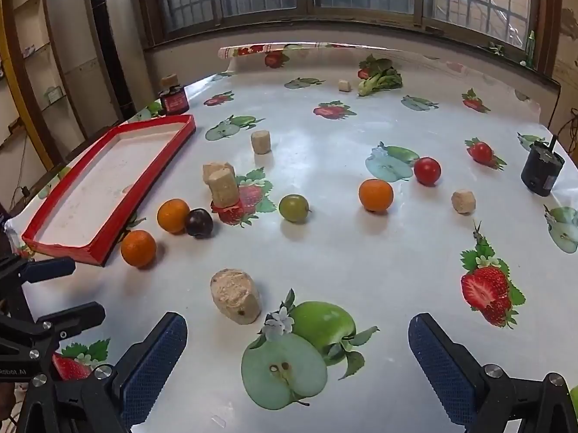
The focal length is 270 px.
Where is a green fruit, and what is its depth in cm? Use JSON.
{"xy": [285, 370], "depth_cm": 16.8}
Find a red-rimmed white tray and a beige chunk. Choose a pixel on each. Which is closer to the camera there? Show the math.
Red-rimmed white tray: pixel (78, 222), depth ≈ 28.3 cm
Beige chunk: pixel (233, 288), depth ≈ 18.3 cm
Comparison: 18.3 < 28.3
Answer: beige chunk
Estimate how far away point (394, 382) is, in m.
0.15
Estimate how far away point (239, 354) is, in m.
0.18
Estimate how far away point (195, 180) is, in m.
0.32
